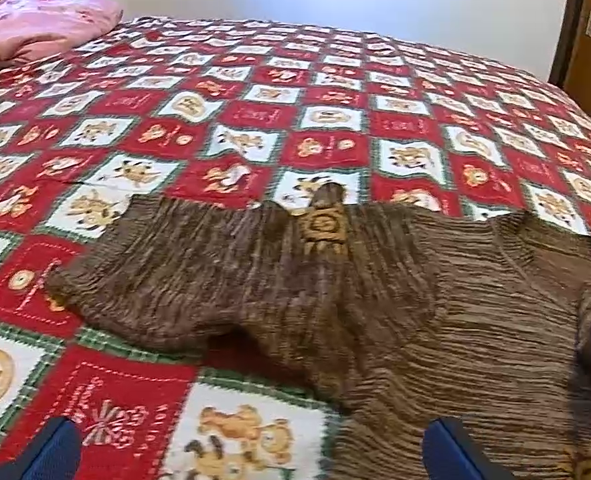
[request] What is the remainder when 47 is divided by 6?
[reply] 5
[request] Give me the depth of point (8, 275).
[reply] 25.9 cm
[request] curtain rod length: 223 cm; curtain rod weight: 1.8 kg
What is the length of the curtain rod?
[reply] 223 cm
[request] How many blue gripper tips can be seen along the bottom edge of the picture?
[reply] Two
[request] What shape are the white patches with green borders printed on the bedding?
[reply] Square
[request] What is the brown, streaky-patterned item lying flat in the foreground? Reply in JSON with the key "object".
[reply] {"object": "shirt"}
[request] What's farther from the viewpoint: point (219, 285) or the quilt at (126, 122)?
[reply] the quilt at (126, 122)
[request] How far off is point (509, 56) from whoever took this picture?
[reply] 200.5 cm
